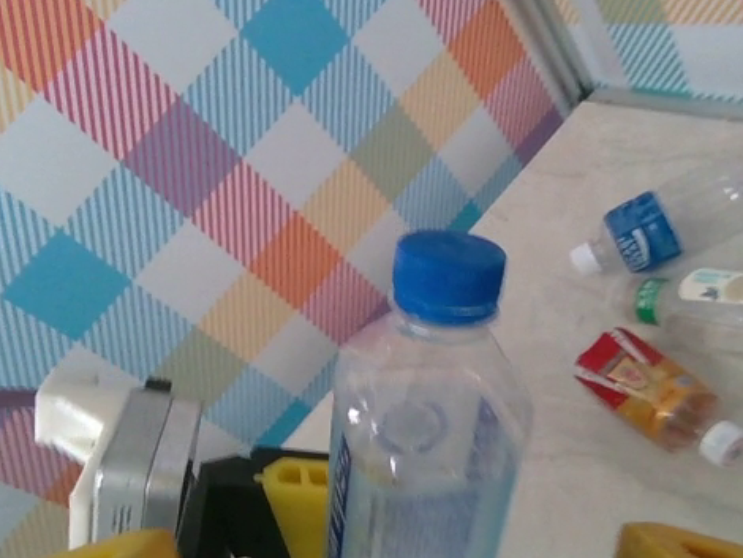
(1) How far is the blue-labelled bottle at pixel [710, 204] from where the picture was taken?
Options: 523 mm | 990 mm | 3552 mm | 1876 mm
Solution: 523 mm
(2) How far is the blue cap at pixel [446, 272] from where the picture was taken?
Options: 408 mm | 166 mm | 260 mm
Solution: 166 mm
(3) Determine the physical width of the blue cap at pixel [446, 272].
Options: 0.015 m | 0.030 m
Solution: 0.030 m
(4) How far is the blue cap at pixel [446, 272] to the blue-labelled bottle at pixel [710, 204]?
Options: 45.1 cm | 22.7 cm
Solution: 45.1 cm
